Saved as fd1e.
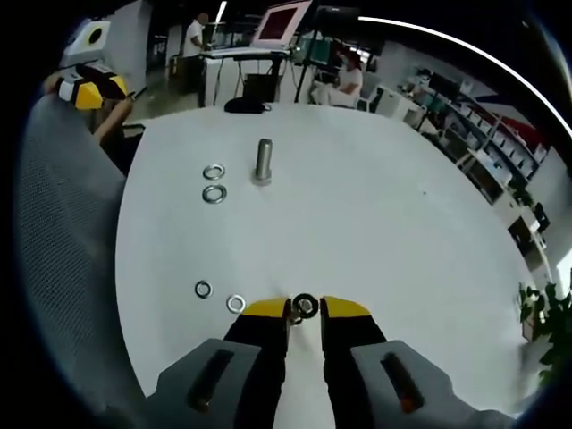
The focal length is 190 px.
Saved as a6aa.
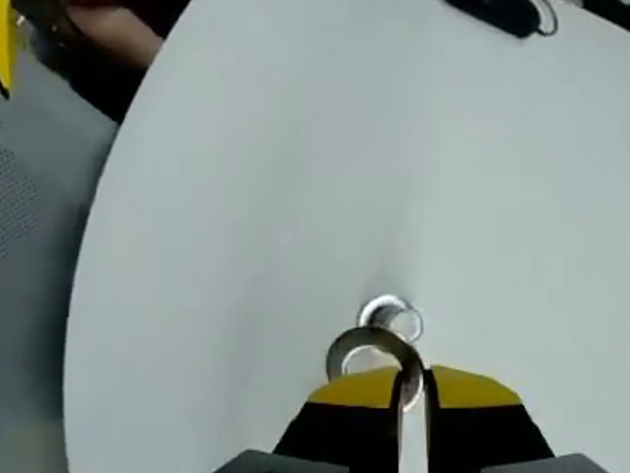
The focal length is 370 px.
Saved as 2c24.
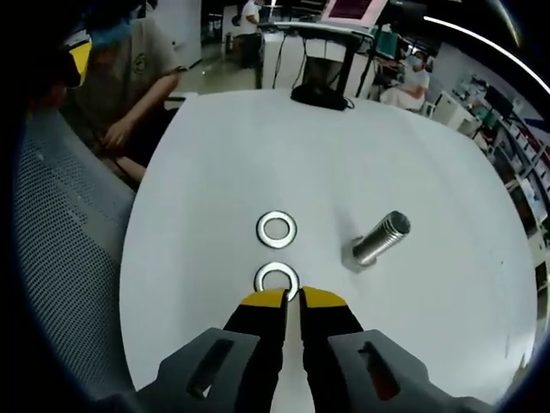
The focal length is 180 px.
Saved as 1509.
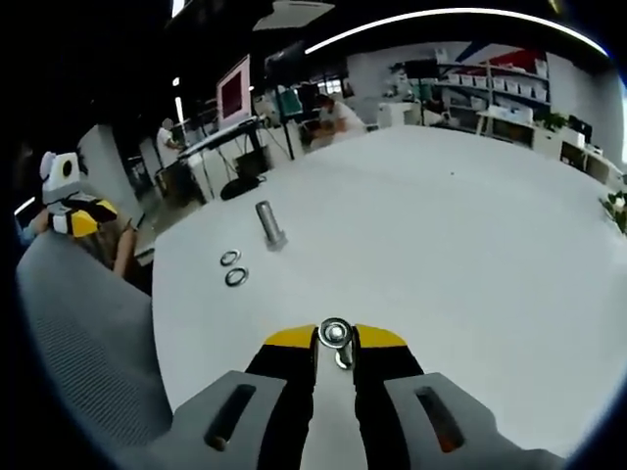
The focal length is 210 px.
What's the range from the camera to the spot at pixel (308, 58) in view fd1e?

1370 mm

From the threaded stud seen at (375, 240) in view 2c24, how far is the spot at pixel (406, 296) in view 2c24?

87 mm

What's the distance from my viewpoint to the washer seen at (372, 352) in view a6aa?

132 mm

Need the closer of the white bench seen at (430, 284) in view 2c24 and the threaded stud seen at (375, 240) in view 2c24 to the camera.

The threaded stud

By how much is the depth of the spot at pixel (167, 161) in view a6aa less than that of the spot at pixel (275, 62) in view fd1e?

332 mm

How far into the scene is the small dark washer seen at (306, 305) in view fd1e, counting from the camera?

114 mm

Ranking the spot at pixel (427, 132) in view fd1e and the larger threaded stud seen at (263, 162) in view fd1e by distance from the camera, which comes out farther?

The spot at pixel (427, 132) in view fd1e

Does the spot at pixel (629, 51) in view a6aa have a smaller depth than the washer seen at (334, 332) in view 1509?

No

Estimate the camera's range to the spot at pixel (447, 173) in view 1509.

387 mm

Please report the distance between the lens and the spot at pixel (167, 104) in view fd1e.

2105 mm

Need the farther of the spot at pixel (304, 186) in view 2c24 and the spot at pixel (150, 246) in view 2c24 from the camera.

The spot at pixel (304, 186) in view 2c24

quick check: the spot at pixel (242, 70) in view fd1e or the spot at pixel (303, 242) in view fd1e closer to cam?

The spot at pixel (303, 242) in view fd1e

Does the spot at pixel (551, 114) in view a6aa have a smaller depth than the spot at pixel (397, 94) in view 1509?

Yes

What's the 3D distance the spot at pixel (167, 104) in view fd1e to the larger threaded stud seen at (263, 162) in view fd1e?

3246 mm

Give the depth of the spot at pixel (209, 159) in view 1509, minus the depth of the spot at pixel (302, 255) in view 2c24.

1495 mm

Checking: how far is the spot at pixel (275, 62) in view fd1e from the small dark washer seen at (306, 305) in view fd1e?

849 mm

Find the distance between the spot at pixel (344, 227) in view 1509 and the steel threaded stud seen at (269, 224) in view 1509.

105 mm

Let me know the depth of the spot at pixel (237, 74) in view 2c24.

2443 mm

